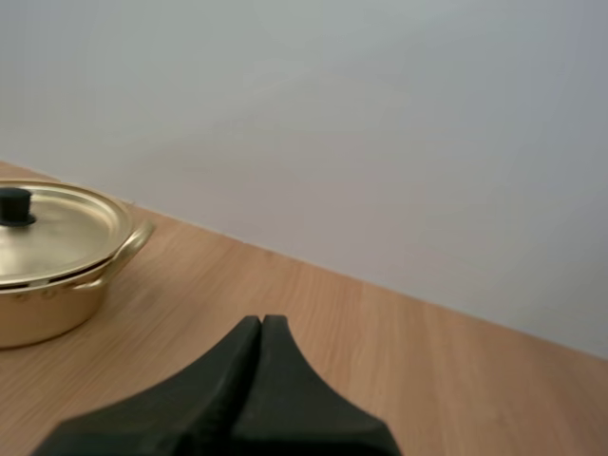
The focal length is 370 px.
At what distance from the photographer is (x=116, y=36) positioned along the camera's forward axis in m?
0.433

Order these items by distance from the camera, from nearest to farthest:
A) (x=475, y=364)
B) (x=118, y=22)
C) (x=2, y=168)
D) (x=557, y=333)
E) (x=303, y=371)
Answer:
1. (x=303, y=371)
2. (x=475, y=364)
3. (x=118, y=22)
4. (x=557, y=333)
5. (x=2, y=168)

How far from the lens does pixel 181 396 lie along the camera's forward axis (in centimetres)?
6.3

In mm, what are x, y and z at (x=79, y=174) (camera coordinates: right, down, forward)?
(-323, -82, 520)

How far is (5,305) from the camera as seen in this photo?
0.241m

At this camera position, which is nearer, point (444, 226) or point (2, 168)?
point (444, 226)

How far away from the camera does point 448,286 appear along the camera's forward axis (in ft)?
1.547

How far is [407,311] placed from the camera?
1.483 ft

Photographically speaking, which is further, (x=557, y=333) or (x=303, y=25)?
(x=557, y=333)

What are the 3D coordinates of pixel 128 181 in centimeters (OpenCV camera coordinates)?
(-24.6, -6.9, 50.8)

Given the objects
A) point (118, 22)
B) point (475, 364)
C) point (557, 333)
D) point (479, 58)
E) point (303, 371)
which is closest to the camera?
point (303, 371)

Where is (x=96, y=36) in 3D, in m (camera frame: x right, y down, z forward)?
(-0.252, -0.235, 0.438)

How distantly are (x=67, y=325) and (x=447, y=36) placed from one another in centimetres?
43.5

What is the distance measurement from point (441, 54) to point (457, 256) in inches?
9.11

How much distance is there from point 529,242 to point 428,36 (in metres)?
0.260

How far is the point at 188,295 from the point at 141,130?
238mm

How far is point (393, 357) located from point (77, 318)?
28.8 cm

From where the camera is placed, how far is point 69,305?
10.77 inches

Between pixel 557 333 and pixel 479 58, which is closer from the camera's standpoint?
pixel 479 58

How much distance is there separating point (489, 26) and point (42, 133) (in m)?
0.570

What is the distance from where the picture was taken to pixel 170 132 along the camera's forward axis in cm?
46.7

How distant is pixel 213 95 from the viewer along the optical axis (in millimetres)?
437

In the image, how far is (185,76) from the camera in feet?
1.428
